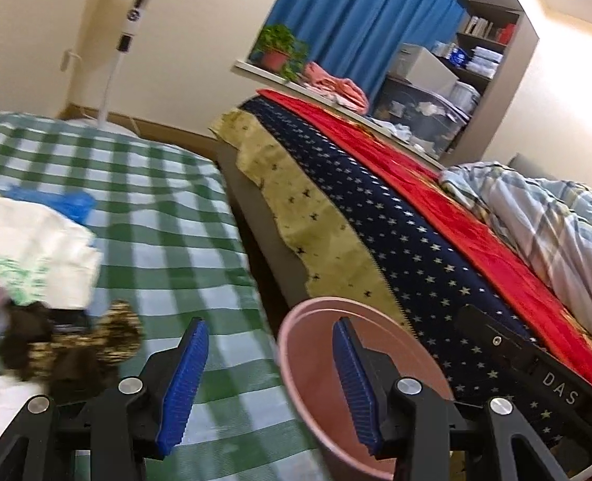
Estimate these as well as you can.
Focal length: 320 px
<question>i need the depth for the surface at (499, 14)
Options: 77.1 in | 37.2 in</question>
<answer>77.1 in</answer>
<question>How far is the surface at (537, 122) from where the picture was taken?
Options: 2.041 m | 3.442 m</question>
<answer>2.041 m</answer>
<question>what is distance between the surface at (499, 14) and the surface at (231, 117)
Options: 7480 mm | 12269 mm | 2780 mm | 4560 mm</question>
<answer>2780 mm</answer>
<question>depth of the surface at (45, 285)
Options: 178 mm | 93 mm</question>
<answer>178 mm</answer>
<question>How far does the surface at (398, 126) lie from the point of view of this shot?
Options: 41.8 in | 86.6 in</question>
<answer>86.6 in</answer>
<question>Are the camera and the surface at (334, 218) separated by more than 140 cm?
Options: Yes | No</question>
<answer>No</answer>
